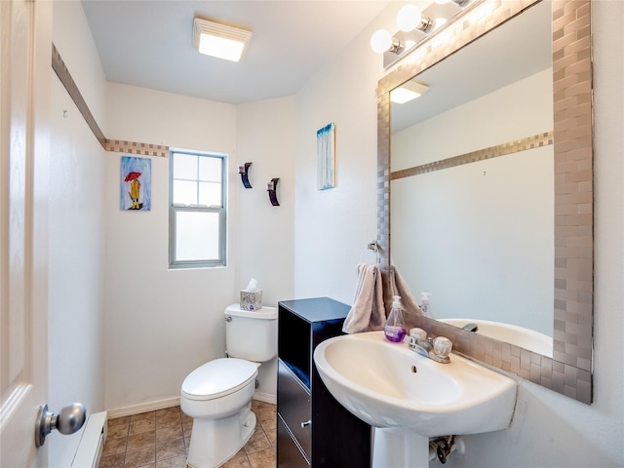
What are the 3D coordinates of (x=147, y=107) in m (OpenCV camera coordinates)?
(-1.25, -0.96, 2.29)

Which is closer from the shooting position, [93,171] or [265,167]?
[93,171]

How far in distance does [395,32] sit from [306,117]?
926 millimetres

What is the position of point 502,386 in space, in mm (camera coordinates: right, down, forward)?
(537, 430, 845)

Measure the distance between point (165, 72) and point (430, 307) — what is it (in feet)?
7.23

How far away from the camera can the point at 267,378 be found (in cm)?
239

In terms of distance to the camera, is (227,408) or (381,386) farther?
(227,408)

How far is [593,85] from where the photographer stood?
0.73 meters

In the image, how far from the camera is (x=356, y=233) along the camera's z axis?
1.63 m

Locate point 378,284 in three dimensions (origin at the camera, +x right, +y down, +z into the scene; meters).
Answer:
(0.31, 0.23, 1.37)

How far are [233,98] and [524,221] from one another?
2.27 meters

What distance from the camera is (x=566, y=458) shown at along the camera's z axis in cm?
76

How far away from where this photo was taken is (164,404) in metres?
2.34

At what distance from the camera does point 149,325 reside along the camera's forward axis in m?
2.29

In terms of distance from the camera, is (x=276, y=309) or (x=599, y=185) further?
(x=276, y=309)

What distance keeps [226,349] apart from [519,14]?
2.55m

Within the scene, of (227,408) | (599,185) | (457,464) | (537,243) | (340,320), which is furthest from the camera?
(227,408)

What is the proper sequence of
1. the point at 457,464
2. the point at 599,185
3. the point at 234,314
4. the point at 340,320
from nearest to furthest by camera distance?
the point at 599,185 < the point at 457,464 < the point at 340,320 < the point at 234,314

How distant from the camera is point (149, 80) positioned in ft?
7.07

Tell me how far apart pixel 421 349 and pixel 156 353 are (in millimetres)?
2086

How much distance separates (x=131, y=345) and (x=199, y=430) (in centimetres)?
89

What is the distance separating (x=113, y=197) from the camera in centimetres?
219

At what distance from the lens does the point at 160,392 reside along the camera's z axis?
2.34 meters
